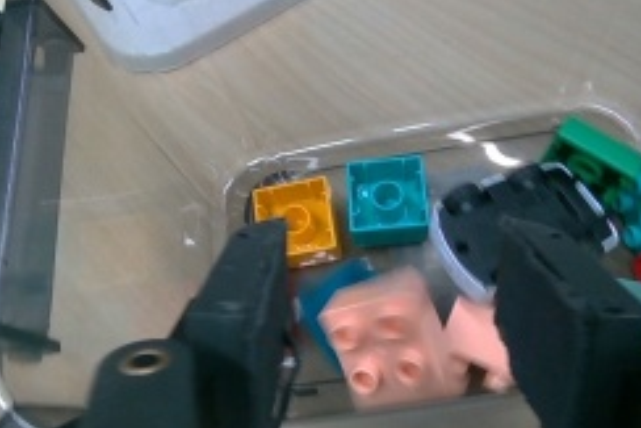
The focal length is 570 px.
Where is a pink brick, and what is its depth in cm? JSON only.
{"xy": [387, 337], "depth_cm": 19.7}
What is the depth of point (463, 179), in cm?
26.2
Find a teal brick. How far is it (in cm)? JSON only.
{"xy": [387, 198], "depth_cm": 24.1}
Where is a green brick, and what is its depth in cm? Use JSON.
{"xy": [592, 153], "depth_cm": 21.0}
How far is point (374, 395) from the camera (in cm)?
19.5
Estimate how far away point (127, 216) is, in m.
0.195
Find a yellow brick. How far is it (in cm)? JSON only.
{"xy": [300, 216], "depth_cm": 24.2}
